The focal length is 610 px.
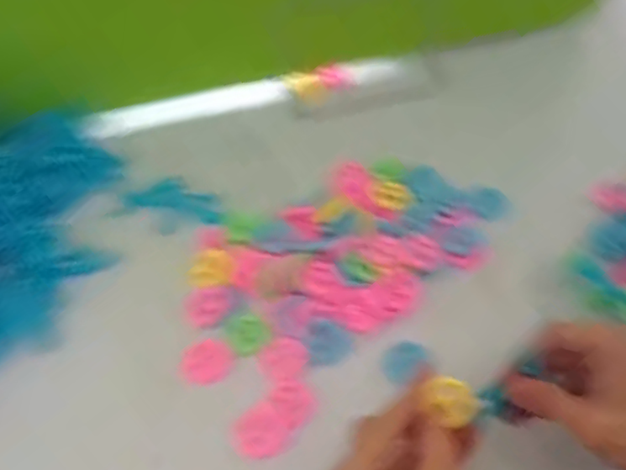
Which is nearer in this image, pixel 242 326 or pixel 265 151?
pixel 242 326

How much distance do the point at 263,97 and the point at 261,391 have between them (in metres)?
0.268

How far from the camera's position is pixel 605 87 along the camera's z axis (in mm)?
587

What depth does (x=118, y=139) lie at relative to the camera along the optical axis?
0.519 meters

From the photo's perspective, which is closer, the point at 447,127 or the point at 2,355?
the point at 2,355

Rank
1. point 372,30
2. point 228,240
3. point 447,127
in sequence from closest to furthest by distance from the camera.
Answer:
point 228,240 → point 447,127 → point 372,30

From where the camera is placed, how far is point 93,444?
45.3 cm

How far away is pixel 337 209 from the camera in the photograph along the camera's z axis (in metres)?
0.470

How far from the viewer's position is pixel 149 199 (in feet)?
1.634

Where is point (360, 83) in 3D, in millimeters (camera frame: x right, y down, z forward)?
(43, -138, 552)

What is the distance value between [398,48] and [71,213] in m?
0.454

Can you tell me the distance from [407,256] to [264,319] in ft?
0.368

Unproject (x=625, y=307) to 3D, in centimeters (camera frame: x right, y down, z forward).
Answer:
(21.7, 5.0, 40.4)

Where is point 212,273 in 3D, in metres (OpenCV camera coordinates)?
(-0.072, 0.028, 0.452)

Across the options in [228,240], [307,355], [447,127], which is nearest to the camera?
[307,355]

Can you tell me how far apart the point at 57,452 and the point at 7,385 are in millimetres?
57

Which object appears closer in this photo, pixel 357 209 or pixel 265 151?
pixel 357 209

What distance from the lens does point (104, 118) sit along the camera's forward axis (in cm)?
52.8

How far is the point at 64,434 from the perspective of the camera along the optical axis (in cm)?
44.6

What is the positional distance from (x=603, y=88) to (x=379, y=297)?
1.152 ft

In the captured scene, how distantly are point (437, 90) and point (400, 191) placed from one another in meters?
0.121

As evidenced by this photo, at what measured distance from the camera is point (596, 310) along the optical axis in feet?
1.354

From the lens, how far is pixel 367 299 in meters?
0.428
